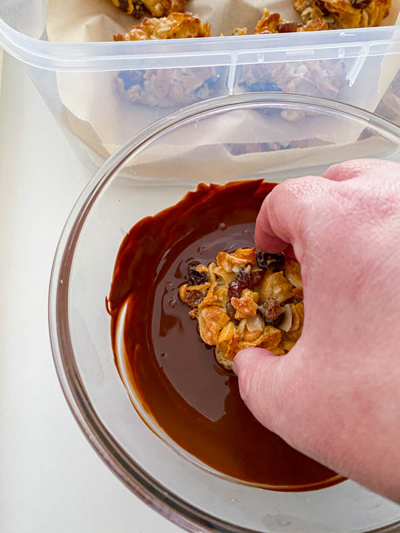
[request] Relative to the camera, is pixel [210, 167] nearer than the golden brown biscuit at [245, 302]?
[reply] nope
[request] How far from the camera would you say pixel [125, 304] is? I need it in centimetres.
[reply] I'd say 32.8 centimetres.
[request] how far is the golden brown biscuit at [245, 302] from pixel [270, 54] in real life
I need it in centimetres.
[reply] Somewhere around 11.2 centimetres.
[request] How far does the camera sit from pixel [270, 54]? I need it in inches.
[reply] Around 12.8 inches.
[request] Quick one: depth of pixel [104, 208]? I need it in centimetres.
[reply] Its depth is about 32.3 centimetres.
